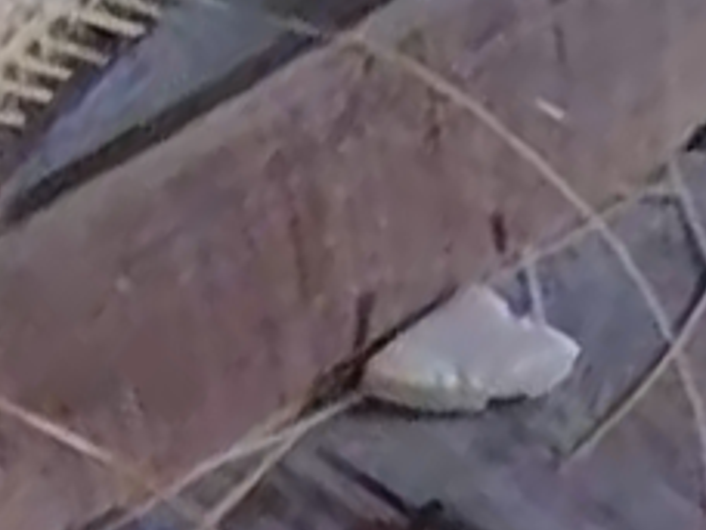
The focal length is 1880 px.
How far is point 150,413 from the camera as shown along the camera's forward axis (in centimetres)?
73.6

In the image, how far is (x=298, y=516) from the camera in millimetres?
772

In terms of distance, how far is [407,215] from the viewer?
773 millimetres

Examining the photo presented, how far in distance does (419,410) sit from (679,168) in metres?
0.17

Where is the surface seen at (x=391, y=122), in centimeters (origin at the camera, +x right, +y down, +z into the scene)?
(1.5, -5.6, 74.3)

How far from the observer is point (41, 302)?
68.4cm

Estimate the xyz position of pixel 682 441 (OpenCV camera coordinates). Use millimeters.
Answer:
(129, 70, 779)

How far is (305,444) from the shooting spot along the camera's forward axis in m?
0.78

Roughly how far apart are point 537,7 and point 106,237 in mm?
203

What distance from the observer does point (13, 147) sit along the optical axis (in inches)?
27.52

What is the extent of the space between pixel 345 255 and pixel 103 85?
11.8 centimetres

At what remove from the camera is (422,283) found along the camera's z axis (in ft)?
2.60

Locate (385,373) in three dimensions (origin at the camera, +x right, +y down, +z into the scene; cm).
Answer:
(1.3, 4.5, 79.3)

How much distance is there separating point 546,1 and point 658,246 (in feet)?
0.51

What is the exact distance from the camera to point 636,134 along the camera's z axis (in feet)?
2.82

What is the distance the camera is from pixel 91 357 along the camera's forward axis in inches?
27.88
